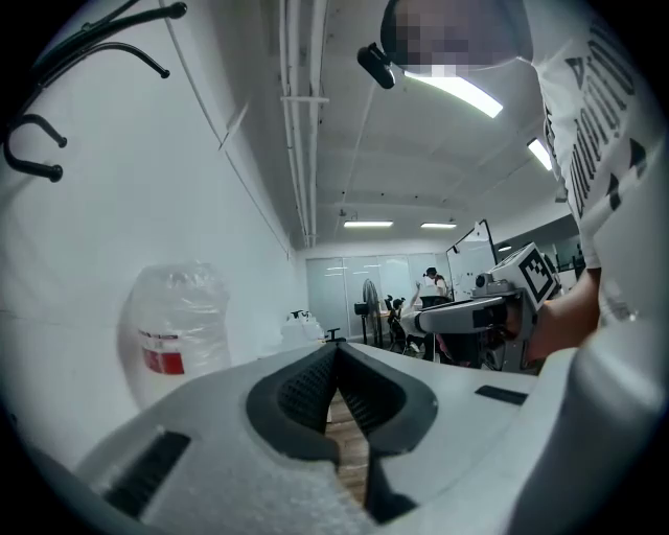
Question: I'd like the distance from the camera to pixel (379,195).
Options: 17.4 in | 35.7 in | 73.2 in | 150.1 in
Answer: 150.1 in

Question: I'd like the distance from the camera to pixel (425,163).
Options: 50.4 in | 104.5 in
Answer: 104.5 in

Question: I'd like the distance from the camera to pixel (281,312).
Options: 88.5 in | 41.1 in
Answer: 88.5 in

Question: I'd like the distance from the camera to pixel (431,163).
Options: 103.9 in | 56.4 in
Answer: 103.9 in

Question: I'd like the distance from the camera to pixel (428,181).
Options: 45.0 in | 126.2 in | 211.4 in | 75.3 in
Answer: 126.2 in

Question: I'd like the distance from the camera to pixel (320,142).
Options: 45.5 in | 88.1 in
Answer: 88.1 in

